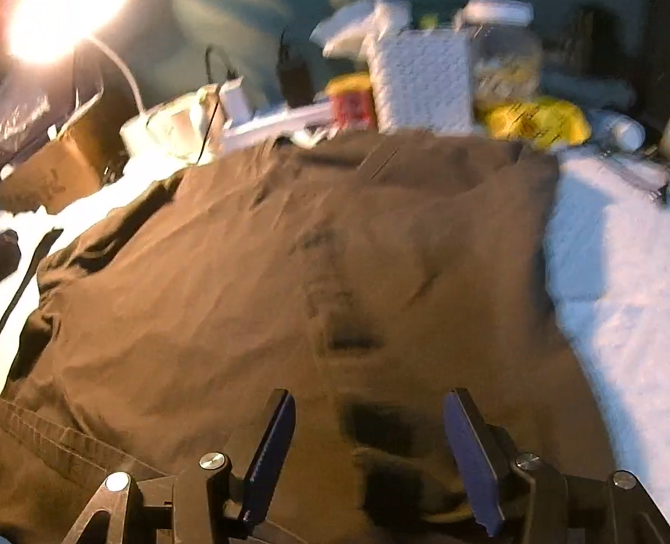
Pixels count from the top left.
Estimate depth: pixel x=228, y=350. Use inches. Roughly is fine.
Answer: I'd say 7 inches.
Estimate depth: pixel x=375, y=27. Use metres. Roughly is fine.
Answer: Close to 0.30 metres.
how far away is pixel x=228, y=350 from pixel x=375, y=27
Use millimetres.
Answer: My estimate is 342 millimetres.
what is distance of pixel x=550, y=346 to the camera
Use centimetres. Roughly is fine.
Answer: Approximately 13 centimetres.
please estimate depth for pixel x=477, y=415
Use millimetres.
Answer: Maybe 86 millimetres.
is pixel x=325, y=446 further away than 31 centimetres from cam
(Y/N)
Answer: N
